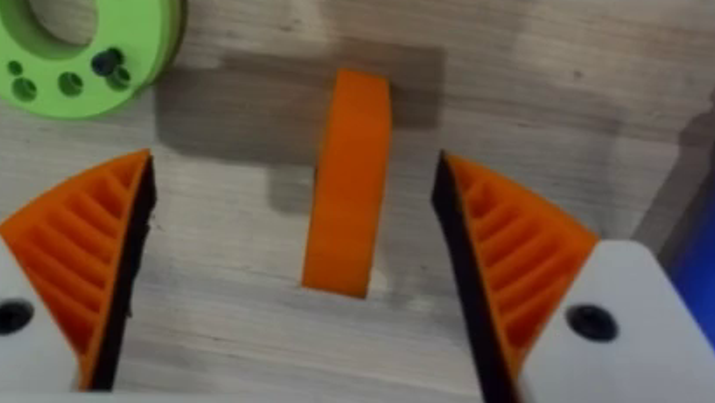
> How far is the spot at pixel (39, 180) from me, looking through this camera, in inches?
About 10.6 in.
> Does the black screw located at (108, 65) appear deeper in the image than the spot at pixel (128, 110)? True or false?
False.
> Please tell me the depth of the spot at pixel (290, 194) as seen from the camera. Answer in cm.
About 27.4 cm.
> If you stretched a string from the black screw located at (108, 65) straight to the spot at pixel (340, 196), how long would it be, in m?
About 0.098 m.
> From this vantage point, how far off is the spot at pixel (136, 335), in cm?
About 31.2 cm.
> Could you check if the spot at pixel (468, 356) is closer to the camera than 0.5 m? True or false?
True.
